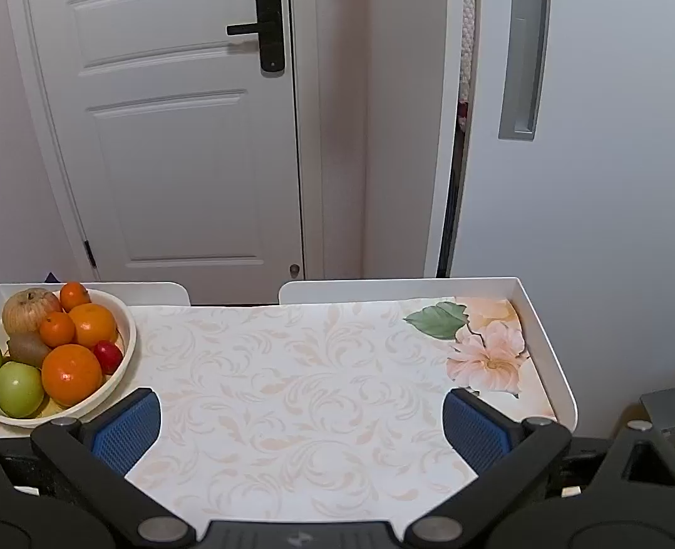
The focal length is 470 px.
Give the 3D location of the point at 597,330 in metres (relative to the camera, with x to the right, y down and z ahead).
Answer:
(0.440, 0.091, 0.695)

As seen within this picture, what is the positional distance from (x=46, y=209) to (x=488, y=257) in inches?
53.31

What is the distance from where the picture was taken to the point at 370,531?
0.057 meters

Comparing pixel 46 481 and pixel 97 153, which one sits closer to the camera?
pixel 46 481

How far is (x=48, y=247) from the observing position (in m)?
1.311

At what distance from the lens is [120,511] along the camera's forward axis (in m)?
0.057

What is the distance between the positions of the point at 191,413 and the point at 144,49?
1104 millimetres

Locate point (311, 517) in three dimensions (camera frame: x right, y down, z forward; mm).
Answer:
(-17, 188, 326)

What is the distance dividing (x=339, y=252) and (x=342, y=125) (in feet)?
1.451

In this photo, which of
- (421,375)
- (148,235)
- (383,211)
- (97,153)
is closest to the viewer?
(421,375)

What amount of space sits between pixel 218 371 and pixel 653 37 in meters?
0.628

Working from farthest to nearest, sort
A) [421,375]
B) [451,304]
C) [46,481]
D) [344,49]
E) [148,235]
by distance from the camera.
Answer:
[148,235]
[344,49]
[451,304]
[421,375]
[46,481]

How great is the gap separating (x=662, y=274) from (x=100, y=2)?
144.5 centimetres

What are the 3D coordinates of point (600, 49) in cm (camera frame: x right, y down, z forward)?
(30.2, -25.3, 42.3)

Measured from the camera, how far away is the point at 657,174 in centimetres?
52.5

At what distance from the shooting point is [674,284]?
2.139 feet

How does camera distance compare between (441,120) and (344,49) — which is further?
(344,49)

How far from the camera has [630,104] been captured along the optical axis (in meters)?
0.464

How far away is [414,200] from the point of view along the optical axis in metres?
0.645

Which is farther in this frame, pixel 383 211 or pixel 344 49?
pixel 344 49

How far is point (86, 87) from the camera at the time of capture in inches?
45.27

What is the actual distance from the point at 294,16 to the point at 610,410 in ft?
3.957

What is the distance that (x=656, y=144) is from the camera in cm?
49.7
